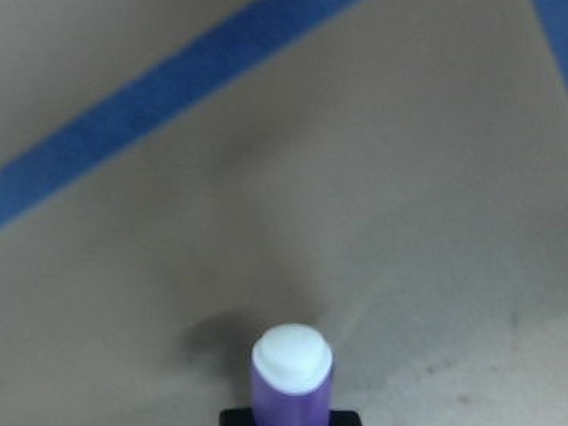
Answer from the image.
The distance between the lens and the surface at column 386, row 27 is 121 mm.
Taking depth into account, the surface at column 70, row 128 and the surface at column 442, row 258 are 81 mm apart.
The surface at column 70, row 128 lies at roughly 122 mm from the camera.
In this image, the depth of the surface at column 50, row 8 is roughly 110 mm.
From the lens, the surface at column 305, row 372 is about 135 mm away.
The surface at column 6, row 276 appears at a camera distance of 137 mm.
